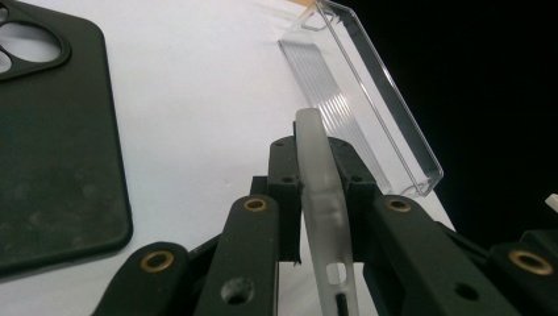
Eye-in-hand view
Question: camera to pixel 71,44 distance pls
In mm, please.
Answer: The camera is 188 mm from pixel 71,44.

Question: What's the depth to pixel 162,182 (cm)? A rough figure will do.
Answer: Looks like 20 cm.

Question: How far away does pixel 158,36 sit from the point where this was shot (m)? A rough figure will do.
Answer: I'd say 0.25 m.

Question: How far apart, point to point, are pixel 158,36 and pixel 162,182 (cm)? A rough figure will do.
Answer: Approximately 14 cm.

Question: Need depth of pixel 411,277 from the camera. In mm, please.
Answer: Its depth is about 54 mm.

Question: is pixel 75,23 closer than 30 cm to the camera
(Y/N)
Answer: Y

